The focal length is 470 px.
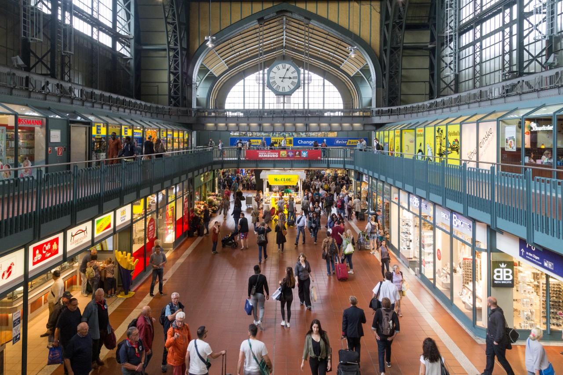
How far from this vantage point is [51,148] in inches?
570

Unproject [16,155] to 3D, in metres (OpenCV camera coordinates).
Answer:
(-6.98, -0.83, 12.48)

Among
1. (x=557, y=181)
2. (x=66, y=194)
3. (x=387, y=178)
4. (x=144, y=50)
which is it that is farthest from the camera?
(x=144, y=50)

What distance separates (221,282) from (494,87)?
14.3 metres

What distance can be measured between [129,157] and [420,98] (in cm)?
2923

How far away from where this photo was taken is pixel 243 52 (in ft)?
146

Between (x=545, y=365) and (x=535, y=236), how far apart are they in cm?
194

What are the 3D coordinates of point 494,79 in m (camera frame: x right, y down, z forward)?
(11.94, -6.04, 26.53)

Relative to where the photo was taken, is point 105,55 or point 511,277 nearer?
point 511,277

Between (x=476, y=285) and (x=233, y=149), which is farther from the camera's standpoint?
(x=233, y=149)

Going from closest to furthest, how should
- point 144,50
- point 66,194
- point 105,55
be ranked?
point 66,194 < point 105,55 < point 144,50

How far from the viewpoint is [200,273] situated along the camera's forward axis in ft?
51.3

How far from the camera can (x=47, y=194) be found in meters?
7.88

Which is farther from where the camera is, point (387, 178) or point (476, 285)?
point (387, 178)

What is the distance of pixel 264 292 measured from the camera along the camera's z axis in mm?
12875

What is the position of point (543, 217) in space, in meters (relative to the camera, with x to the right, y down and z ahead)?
(3.92, 0.45, 7.08)

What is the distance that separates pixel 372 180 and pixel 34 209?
18.9 meters

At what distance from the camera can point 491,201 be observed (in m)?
9.20

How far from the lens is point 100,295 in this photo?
29.0 feet

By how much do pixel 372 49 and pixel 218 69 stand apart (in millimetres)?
15218

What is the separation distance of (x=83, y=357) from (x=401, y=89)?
3379cm

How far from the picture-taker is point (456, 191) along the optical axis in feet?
36.8

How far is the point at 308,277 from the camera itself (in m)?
11.8
